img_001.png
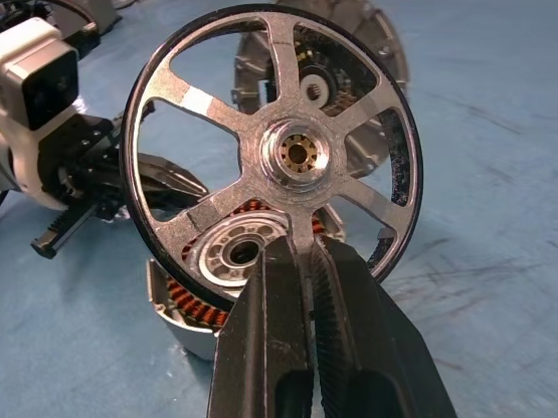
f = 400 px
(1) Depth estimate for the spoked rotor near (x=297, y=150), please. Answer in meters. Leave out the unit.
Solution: 0.104
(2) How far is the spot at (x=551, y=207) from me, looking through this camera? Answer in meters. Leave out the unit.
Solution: 0.203
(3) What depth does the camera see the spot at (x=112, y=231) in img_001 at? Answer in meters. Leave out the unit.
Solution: 0.268
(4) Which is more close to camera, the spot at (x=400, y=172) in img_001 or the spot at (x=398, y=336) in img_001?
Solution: spot at (x=398, y=336) in img_001
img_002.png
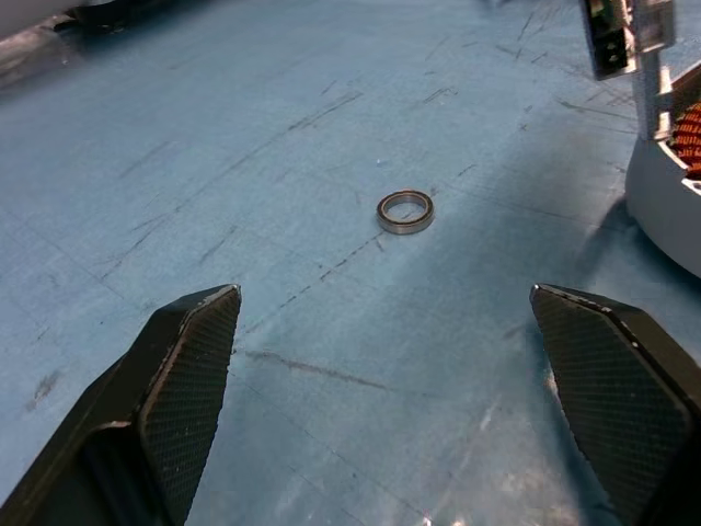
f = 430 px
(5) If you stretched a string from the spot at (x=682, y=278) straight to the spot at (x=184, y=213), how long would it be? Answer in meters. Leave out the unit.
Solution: 0.175
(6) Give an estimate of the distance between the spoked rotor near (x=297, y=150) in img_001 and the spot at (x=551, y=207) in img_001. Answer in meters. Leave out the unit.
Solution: 0.165
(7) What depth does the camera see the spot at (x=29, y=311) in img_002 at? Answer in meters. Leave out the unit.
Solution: 0.156
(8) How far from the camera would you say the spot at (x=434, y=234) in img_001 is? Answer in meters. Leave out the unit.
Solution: 0.207
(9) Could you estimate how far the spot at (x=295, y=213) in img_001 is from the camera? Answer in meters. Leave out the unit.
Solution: 0.101
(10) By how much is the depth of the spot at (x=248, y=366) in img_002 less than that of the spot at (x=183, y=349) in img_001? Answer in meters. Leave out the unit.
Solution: 0.067
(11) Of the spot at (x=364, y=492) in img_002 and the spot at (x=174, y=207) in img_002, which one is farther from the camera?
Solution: spot at (x=174, y=207) in img_002
